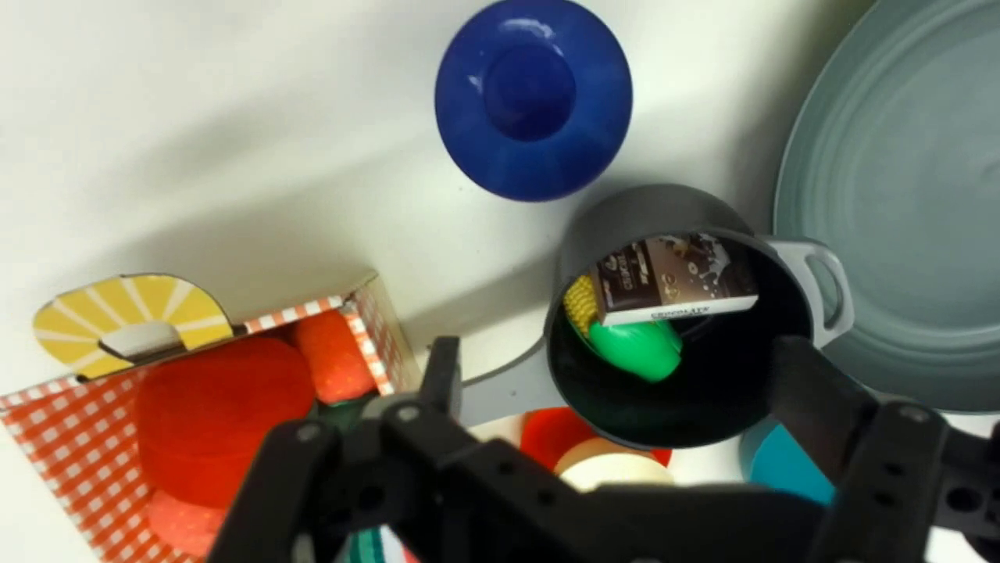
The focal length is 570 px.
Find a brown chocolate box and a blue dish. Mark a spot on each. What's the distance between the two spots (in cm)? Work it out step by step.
Brown chocolate box: at (676, 277), depth ≈ 27.4 cm
Blue dish: at (533, 99), depth ≈ 22.1 cm
Gap across the image ≈ 9.8 cm
Depth gap = 27.4 − 22.1 = 5.3 cm
Total distance = √(gap across the image² + depth gap²) = √(9.8² + 5.3²) = 11.1 cm
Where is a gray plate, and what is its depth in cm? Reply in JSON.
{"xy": [914, 218], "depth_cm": 31.1}
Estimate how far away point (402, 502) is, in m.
0.117
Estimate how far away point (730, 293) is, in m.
0.272
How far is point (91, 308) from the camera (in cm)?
22.5
